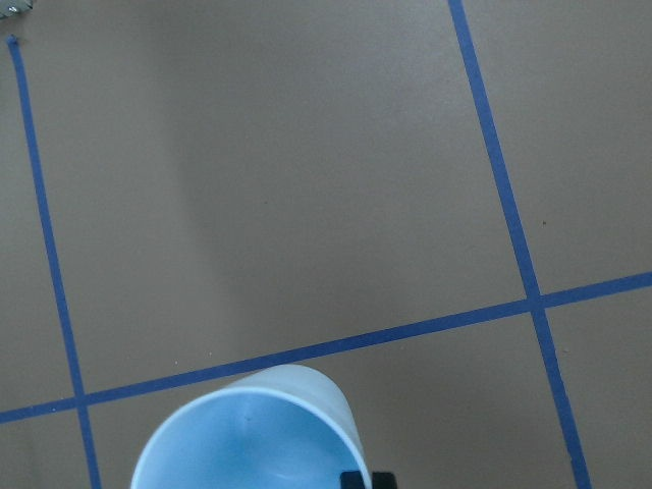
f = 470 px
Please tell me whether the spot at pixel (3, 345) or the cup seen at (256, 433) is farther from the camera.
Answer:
The spot at pixel (3, 345)
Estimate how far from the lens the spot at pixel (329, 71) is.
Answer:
38.9 cm
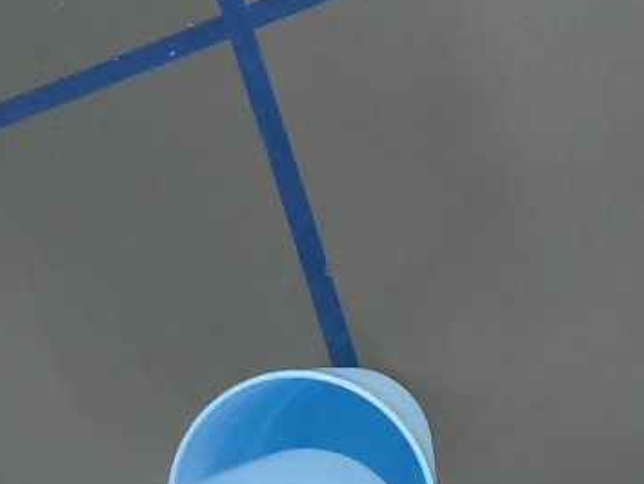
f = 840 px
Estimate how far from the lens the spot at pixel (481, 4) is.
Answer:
30.5 cm
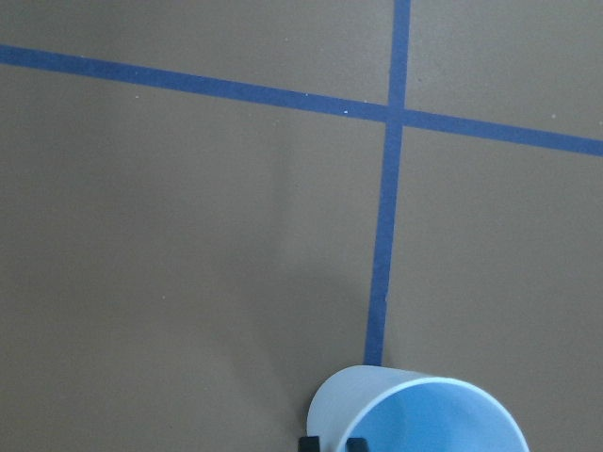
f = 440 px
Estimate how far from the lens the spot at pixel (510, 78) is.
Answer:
25.9 cm
